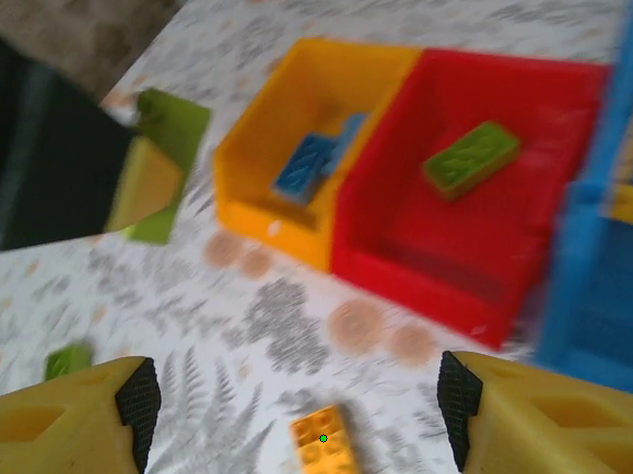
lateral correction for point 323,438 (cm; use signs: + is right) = 1.8
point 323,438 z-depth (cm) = 26.3
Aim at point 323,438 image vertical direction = down
